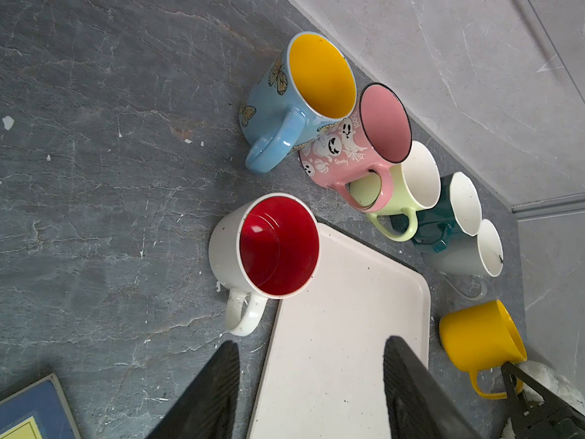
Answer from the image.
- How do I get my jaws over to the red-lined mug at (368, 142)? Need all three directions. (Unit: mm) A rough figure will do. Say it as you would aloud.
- Right: fifty-six millimetres, up: four millimetres and forward: two hundred eighteen millimetres.
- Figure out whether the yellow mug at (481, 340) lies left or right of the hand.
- Right.
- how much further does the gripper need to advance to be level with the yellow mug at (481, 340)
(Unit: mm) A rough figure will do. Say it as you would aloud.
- Two hundred seventeen millimetres.
